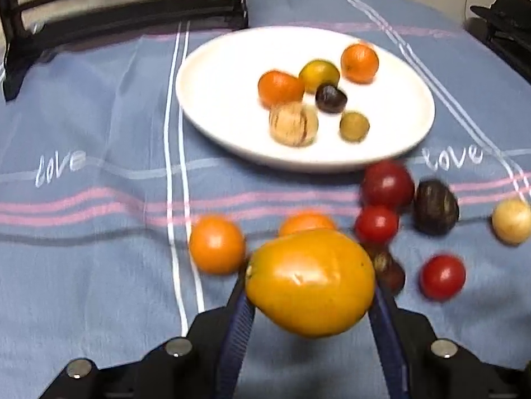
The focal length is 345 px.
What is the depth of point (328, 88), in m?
0.318
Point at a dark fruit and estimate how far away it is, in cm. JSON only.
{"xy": [434, 206], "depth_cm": 23.9}
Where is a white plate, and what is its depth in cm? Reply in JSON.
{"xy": [220, 103], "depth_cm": 31.8}
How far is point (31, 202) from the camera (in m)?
0.219
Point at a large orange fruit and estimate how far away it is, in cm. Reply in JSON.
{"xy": [310, 281], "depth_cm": 9.9}
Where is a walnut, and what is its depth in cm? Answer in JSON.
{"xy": [292, 123], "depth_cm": 27.4}
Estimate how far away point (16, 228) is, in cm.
19.9
